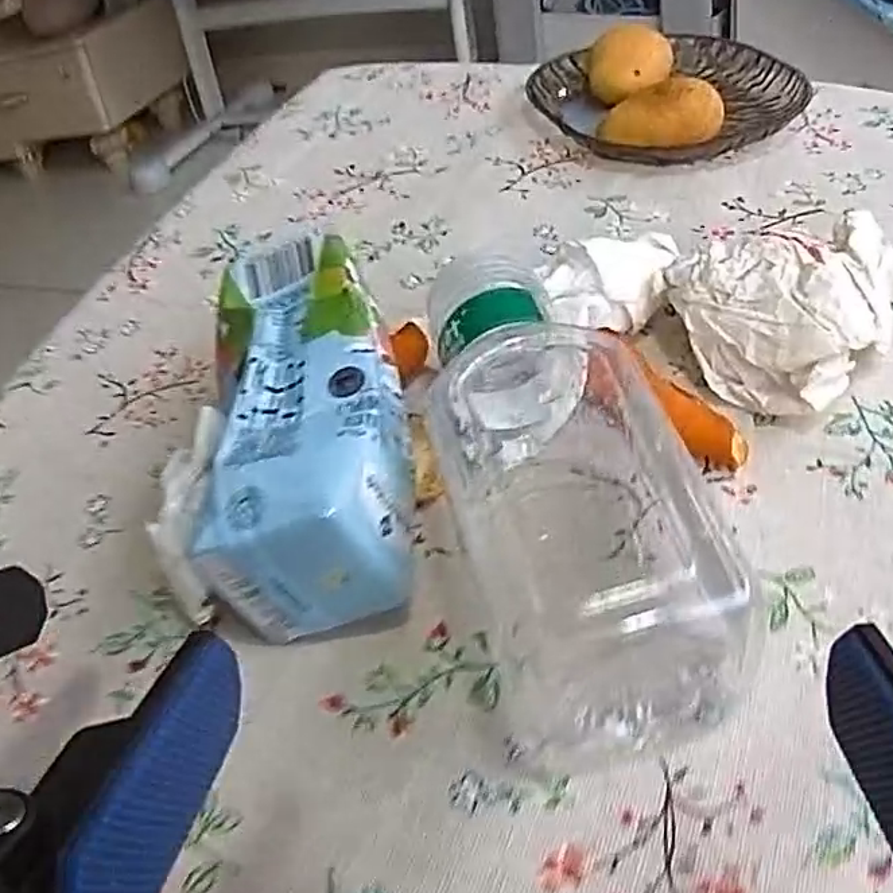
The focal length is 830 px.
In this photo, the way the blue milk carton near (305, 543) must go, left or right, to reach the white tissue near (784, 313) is right.
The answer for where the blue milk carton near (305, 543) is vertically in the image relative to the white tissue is down.
